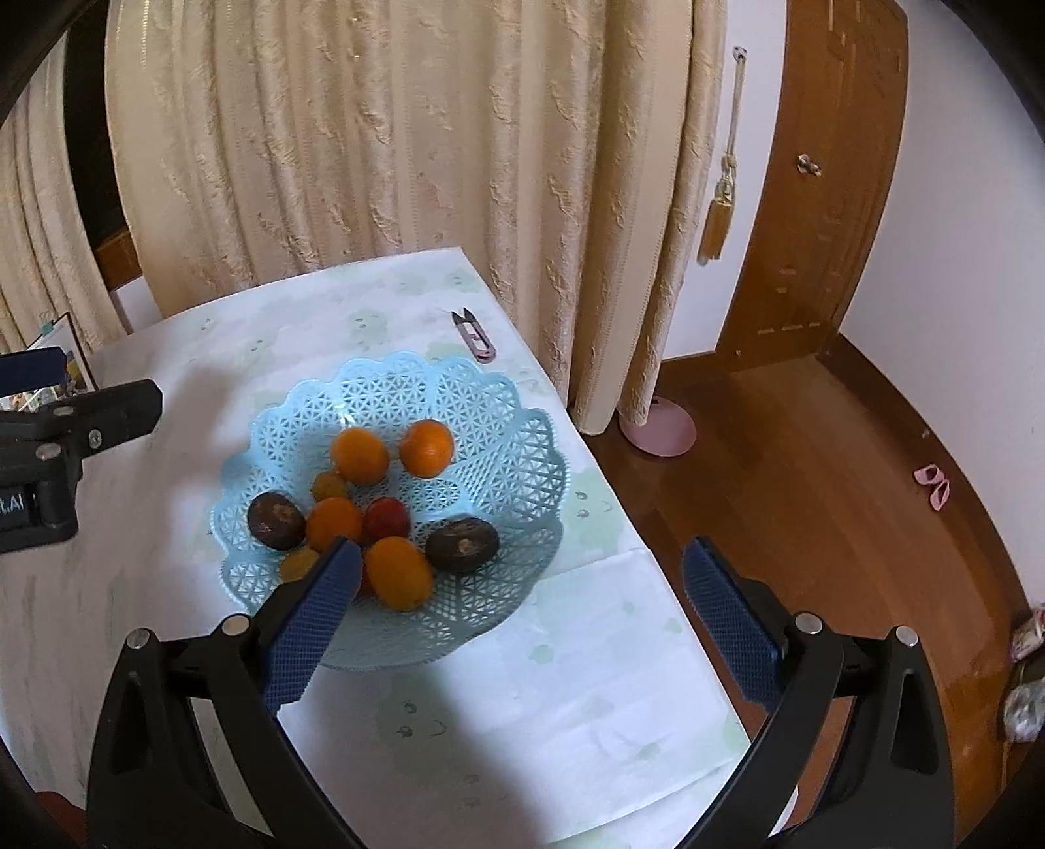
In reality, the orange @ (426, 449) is 34 mm wide.
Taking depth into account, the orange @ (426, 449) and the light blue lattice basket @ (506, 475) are 54 mm apart.
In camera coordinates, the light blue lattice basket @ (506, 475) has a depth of 252 mm.
